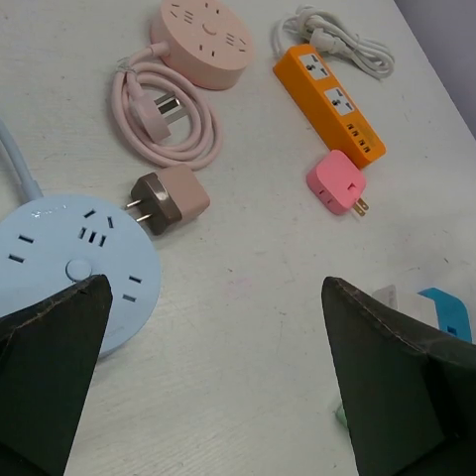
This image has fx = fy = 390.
> Which of the blue round socket block at (60,240) or the pink round socket block at (208,39) has the larger y coordinate if y increases upward in the image? Format: JSON
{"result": "the pink round socket block"}
> If this photo were rotated a quarter turn clockwise, would the pink round socket block at (208,39) end up below or above the blue round socket block at (60,240)? Format: JSON
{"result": "below"}
> If you widened the canvas to add room next to the blue round socket block at (60,240) on the side away from the pink round socket block at (208,39), which edge would you extend, right or left? Format: JSON
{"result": "left"}
